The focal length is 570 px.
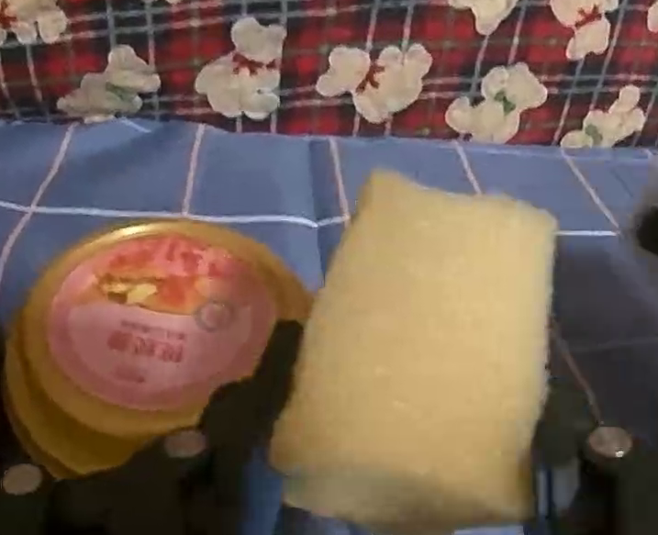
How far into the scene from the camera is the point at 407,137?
1.311 ft

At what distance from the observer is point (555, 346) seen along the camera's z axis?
0.252m

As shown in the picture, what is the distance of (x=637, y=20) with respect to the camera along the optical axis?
34.7 cm

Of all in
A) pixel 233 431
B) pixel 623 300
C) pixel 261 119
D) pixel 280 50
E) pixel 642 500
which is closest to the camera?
pixel 642 500

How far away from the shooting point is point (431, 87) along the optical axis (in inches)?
14.85

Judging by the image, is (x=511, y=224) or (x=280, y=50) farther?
(x=280, y=50)

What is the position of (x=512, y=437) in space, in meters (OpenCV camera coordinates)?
(0.028, 0.027, 0.082)

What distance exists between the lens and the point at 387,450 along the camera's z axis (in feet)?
0.268

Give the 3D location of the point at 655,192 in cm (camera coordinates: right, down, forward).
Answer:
(13.7, -2.9, 20.6)

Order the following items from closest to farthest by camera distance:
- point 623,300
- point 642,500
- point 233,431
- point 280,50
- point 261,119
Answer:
1. point 642,500
2. point 233,431
3. point 623,300
4. point 280,50
5. point 261,119

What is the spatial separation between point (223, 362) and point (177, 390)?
0.017m

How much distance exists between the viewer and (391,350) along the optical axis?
90 mm

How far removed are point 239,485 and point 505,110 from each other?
1.250ft

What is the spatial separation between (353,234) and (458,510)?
0.053 m

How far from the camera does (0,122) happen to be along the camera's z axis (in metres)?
0.339

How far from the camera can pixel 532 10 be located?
0.340 metres

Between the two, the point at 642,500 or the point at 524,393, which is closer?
the point at 642,500

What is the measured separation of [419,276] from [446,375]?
0.063 ft

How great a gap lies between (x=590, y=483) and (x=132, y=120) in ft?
1.170

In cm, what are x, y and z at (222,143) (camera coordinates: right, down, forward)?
(-6.9, -7.8, 35.0)

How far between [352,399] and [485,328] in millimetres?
26

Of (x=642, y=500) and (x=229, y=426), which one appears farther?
(x=229, y=426)

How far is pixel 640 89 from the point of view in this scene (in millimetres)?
390
